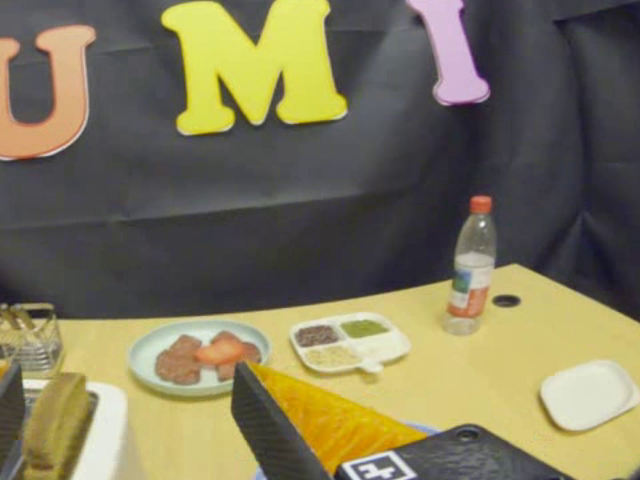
Prompt: Find the depth of the pale green plate. Reply in plain English.
Response: Estimated at 573mm.

Prompt: Point to a divided white tray.
Response: x=350, y=342

Prompt: Please identify which of the plastic bottle and the spot at pixel x=226, y=164 is nearest the camera. Reply in plain English.
Response: The plastic bottle, it seems.

